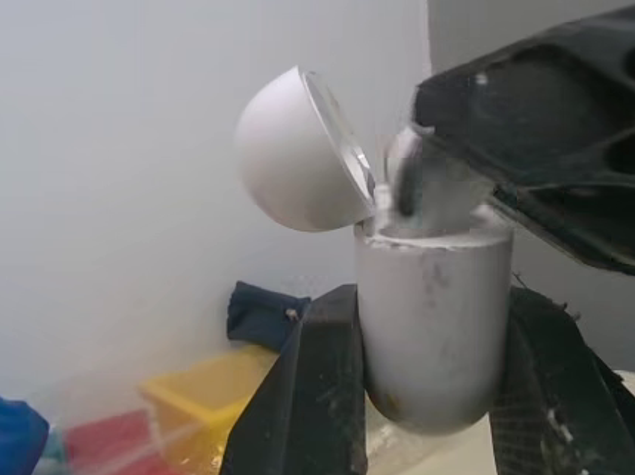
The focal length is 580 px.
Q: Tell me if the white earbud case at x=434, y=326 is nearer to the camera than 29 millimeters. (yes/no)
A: No
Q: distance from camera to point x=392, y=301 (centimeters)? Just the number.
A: 7.2
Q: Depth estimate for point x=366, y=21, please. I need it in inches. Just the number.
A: 31.1
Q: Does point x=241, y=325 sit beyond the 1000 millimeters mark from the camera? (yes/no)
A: No
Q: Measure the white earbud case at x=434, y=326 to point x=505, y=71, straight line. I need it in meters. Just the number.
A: 0.031
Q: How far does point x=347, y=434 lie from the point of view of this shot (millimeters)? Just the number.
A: 61
